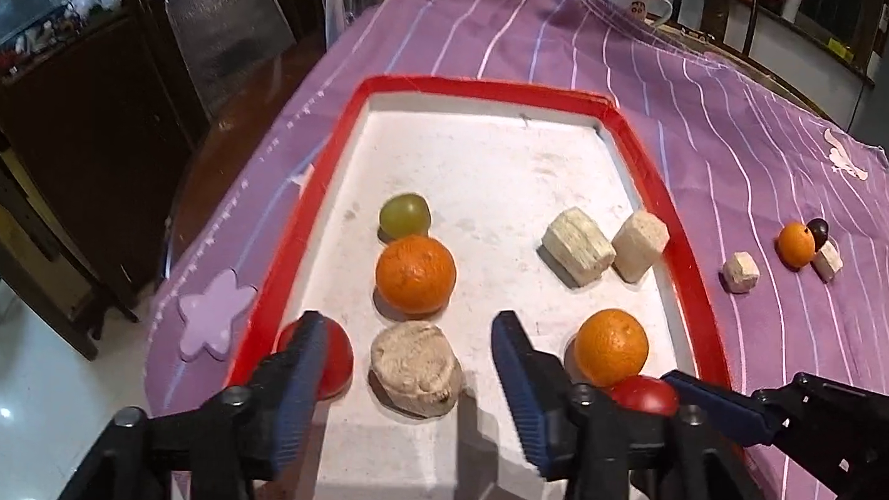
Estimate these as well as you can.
Query: How wide is the rough beige chunk from the gripper's point of view, in centimeters?
Result: Around 2.9 centimetres, I'd say.
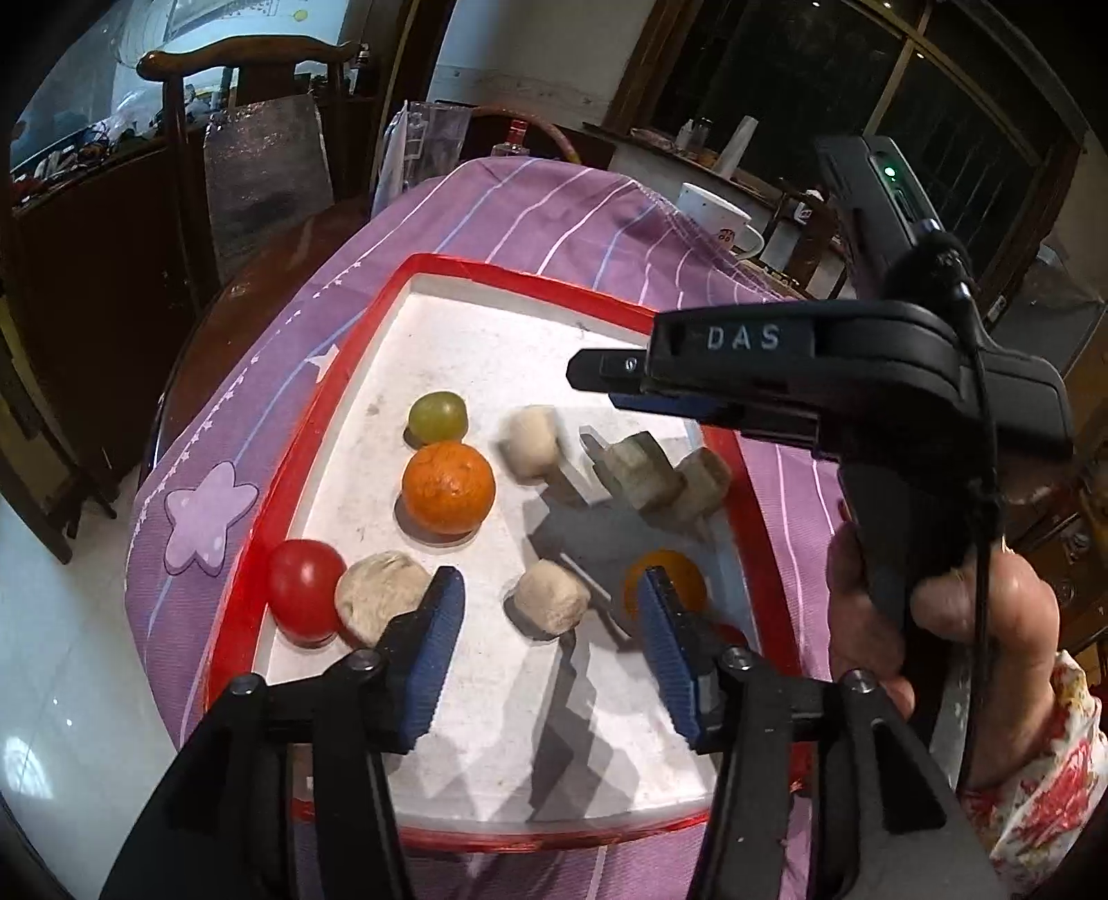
Query: How wide is the beige chunk from the gripper's point of view, in centimeters?
Result: Around 2.6 centimetres, I'd say.
